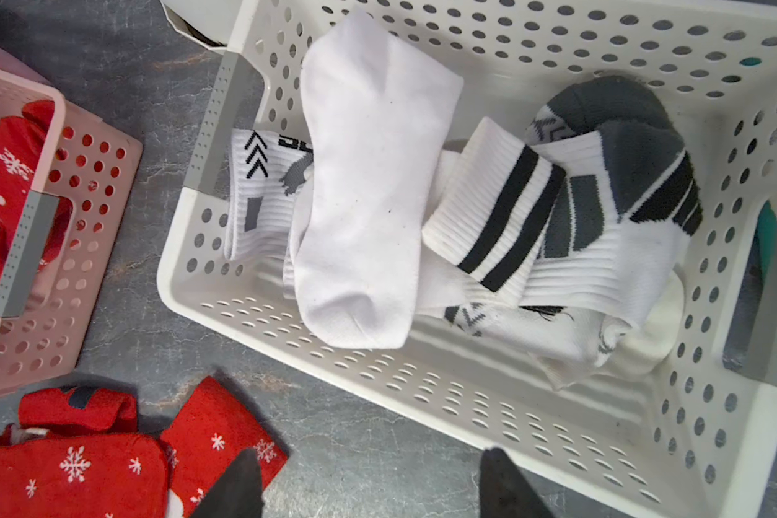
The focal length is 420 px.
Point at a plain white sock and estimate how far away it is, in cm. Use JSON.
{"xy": [378, 92], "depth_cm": 23.0}
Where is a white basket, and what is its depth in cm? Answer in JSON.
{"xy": [663, 446], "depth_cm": 21.0}
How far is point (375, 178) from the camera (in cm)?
22.7
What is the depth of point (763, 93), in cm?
20.9
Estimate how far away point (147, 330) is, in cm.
33.5
